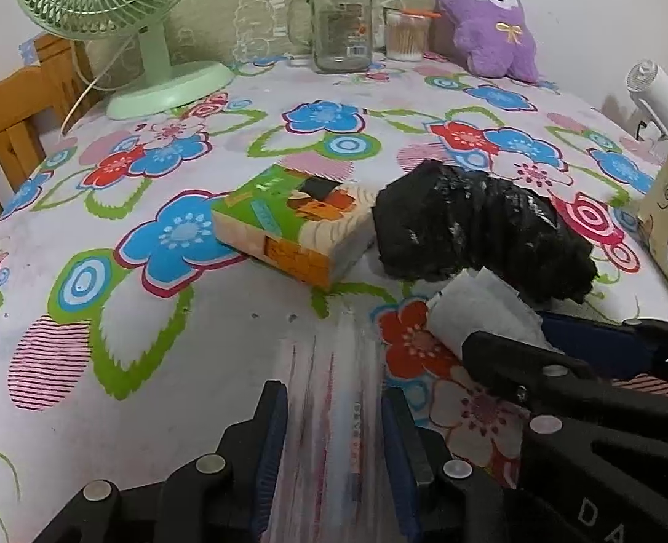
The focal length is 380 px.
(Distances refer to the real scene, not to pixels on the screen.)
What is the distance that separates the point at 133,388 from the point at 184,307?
0.046 m

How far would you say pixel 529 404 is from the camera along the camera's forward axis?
0.297ft

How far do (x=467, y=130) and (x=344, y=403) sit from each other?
26.8 cm

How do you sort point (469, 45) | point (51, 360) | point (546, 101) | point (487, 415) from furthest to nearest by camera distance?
point (469, 45)
point (546, 101)
point (51, 360)
point (487, 415)

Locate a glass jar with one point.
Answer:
[339,21]

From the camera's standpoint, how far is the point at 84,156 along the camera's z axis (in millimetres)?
311

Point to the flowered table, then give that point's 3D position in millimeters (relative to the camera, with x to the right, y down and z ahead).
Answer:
(179,372), at (-64, 41, 143)

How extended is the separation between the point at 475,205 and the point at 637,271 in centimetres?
13.3

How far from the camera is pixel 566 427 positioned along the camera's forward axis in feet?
0.200

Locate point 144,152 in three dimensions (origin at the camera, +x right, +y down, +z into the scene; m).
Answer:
(-0.168, -0.109, 0.297)

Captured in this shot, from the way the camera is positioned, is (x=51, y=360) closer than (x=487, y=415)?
No

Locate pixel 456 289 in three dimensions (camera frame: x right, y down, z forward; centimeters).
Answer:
(4.6, 0.7, 13.9)

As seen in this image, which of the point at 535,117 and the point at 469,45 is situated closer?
the point at 535,117

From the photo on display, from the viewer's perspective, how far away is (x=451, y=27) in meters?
0.467

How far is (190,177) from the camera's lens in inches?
10.06

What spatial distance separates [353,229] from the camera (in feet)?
0.550

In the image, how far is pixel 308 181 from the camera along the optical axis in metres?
0.195

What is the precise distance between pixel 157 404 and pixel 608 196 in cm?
32.3

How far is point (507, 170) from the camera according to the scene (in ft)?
0.828
